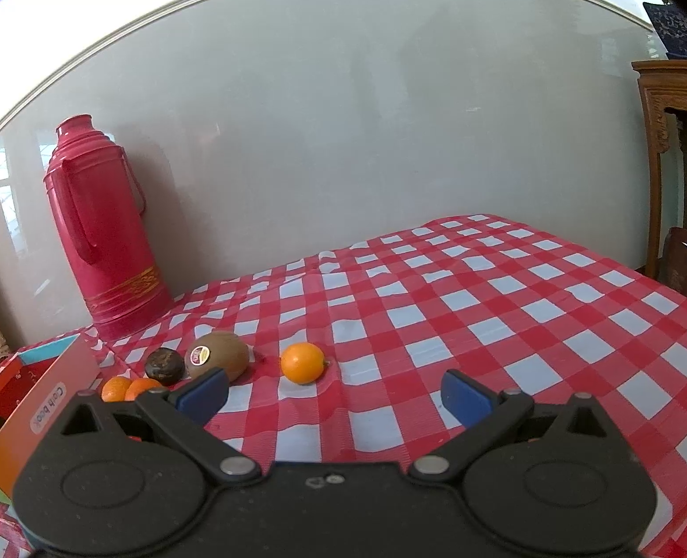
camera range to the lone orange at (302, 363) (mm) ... 232
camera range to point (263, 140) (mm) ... 497
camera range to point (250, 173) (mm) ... 512
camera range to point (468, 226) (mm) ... 506
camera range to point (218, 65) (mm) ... 442
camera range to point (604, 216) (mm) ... 613
